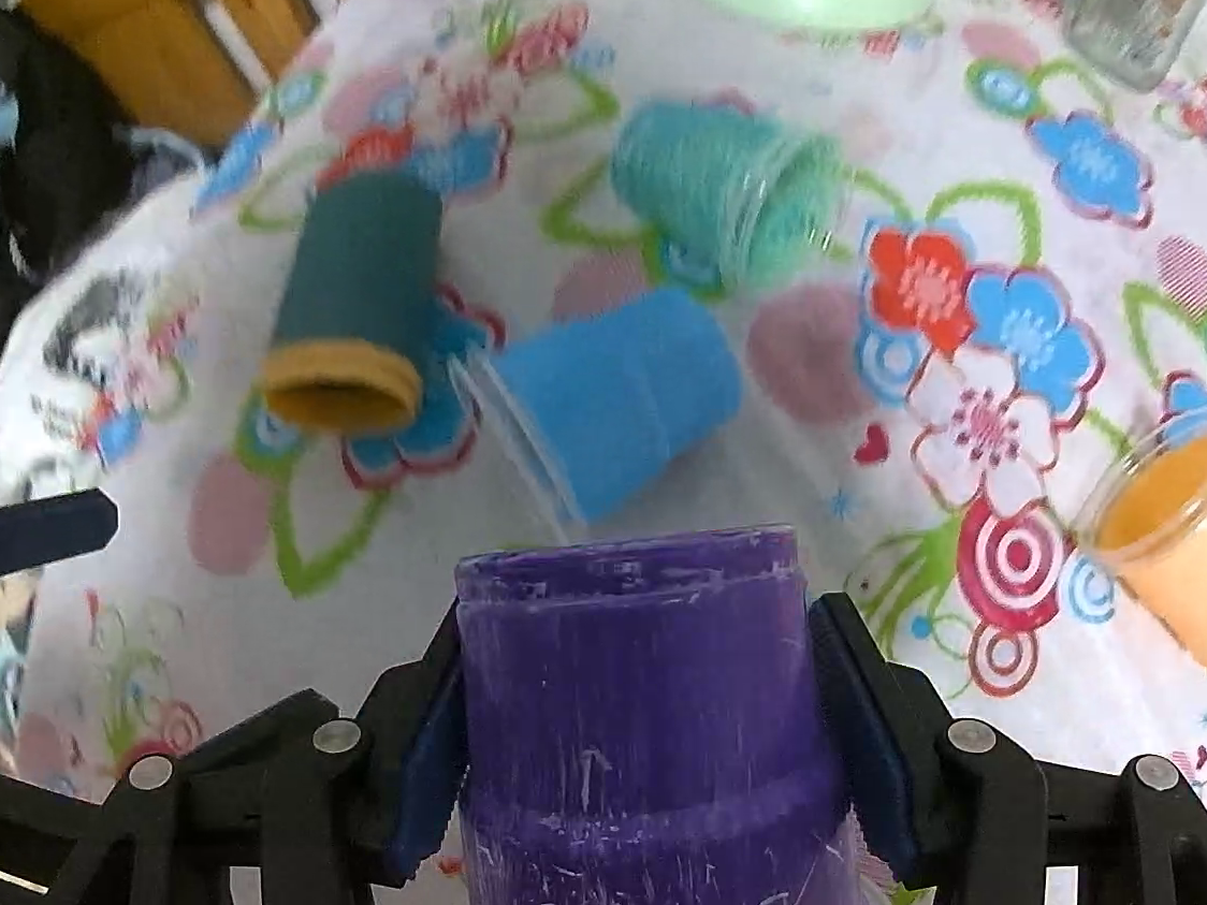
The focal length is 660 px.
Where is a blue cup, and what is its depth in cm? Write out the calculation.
Position in the image: (594, 405)
Edge pixels: (568, 322), (664, 469)
Apparent size = sqrt((664 - 568)**2 + (469 - 322)**2) = 176 px
Physical size ~ 5.7 cm
Distance = focal length * physical size / apparent size = 660 * 5.7 / 176 = 21.4 cm
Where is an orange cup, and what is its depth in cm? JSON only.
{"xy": [1173, 521], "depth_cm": 16.6}
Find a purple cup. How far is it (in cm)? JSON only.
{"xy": [654, 806], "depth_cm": 6.6}
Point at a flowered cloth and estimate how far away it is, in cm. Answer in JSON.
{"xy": [1060, 264], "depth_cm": 26.9}
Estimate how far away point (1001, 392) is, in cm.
25.0
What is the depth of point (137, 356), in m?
0.300
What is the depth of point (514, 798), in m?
0.072
